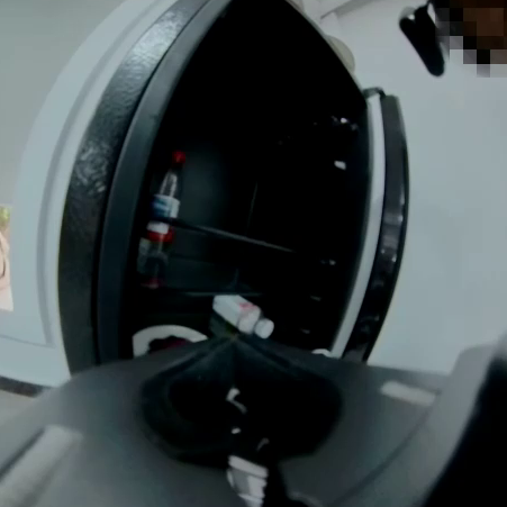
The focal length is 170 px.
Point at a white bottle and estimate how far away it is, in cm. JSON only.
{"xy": [236, 309], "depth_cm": 39.2}
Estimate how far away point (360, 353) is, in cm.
23.3
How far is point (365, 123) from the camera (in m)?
0.236
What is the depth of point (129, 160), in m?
0.069
